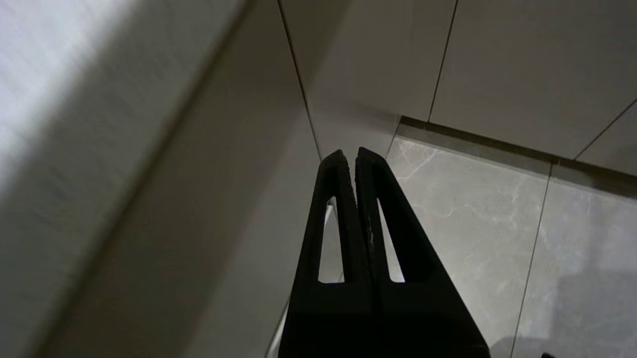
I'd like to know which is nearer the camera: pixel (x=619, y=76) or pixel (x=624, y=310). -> pixel (x=619, y=76)
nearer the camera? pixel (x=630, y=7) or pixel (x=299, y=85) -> pixel (x=299, y=85)
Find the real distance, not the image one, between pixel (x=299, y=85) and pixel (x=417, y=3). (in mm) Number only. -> 465
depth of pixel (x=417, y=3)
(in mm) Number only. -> 656
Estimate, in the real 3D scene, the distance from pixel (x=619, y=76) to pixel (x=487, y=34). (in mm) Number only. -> 206
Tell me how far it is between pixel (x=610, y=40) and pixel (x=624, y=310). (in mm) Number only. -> 597
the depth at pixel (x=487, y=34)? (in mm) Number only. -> 643
